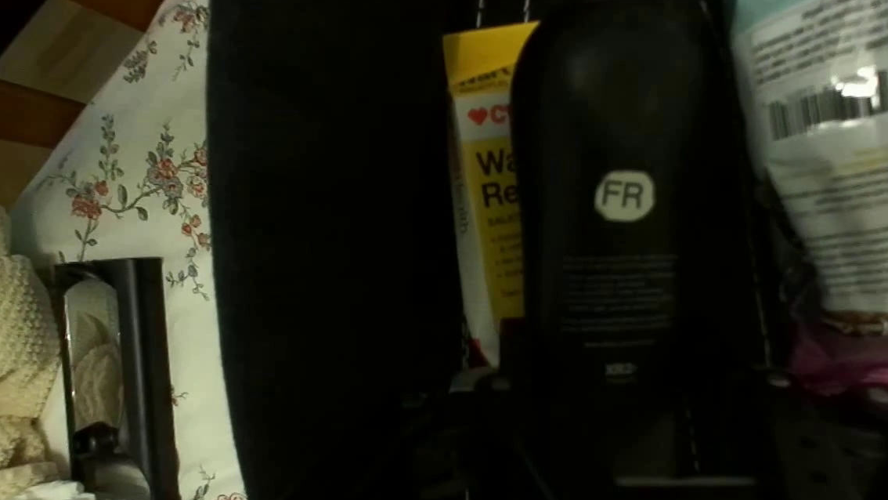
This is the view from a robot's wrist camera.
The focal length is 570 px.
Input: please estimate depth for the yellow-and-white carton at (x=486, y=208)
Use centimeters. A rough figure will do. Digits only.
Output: 16
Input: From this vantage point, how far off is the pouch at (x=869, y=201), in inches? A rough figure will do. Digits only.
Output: 5
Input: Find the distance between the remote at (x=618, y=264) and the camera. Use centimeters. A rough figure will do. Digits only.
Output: 14
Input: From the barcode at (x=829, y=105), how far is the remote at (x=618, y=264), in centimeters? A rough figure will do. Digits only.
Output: 6
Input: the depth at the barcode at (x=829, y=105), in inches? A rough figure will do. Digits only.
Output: 5
